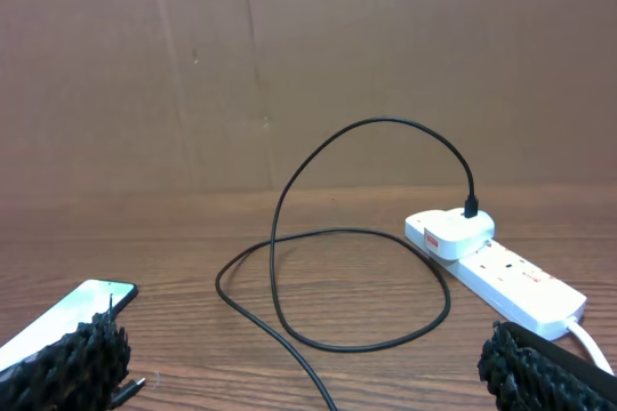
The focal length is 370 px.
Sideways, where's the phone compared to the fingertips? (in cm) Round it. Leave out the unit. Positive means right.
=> -26
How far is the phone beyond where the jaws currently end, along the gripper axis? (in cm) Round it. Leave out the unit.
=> 23
